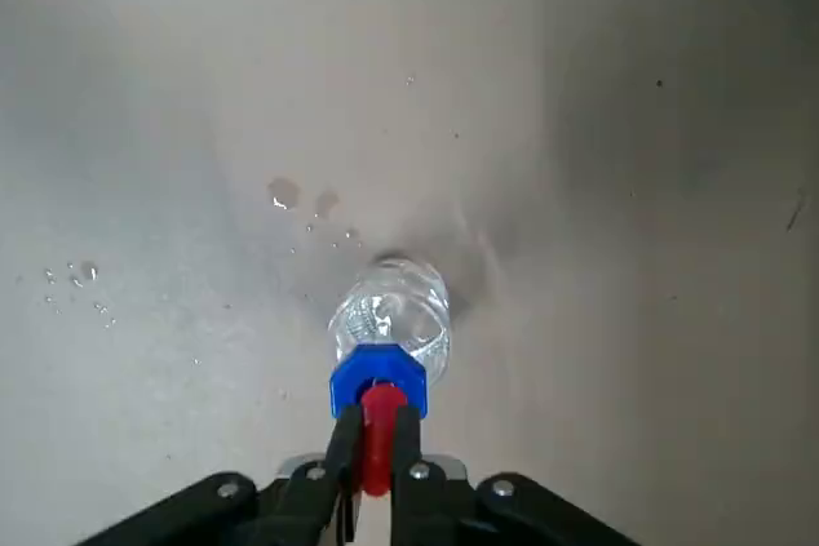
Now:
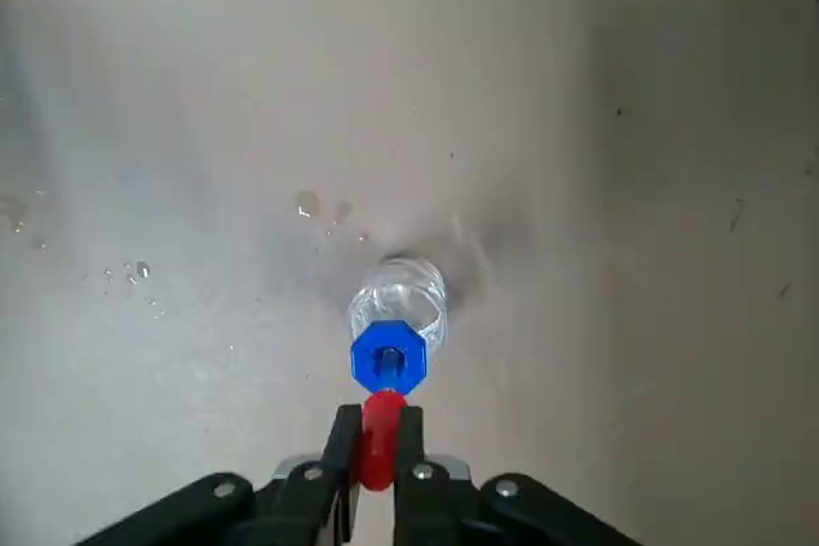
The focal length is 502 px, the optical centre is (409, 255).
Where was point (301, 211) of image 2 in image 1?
[277, 201]
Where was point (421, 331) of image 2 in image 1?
[420, 350]
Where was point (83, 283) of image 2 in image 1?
[18, 283]
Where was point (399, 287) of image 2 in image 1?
[394, 295]
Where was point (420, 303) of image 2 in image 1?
[419, 315]
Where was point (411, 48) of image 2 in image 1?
[409, 6]
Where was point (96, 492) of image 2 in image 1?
[40, 521]
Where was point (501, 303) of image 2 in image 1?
[510, 311]
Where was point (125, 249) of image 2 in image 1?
[68, 244]
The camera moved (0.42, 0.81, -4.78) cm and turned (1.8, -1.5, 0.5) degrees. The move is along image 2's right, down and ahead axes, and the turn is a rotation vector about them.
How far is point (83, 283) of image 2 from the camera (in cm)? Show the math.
In image 1: (18, 283)
Lens distortion: small
With the camera's turn undone = (18, 283) rotated by (-1.8, 1.5, -0.5) degrees = (38, 301)
Shift in x = 38 - 83 = -45 px
Pixels from centre = 38 - 409 = -371 px
Depth = (focal length × move right - pixels from centre × move ahead) / shift = (502 × 0.42 - (-371) × (-4.78)) / (-45) = (210.84 - 1773.38) / (-45) = -1562.54 / (-45) = 34.7 cm
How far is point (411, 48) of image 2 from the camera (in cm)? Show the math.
In image 1: (409, 6)
Lens distortion: small
With the camera's turn undone = (409, 6) rotated by (-1.8, 1.5, -0.5) degrees = (420, 25)
Shift in y = 25 - 48 = -23 px
Pixels from centre = 25 - 255 = -230 px
Depth = (focal length × move down - pixels from centre × move ahead) / shift = (502 × 0.81 - (-230) × (-4.78)) / (-23) = (406.62 - 1099.4) / (-23) = -692.78 / (-23) = 30.1 cm
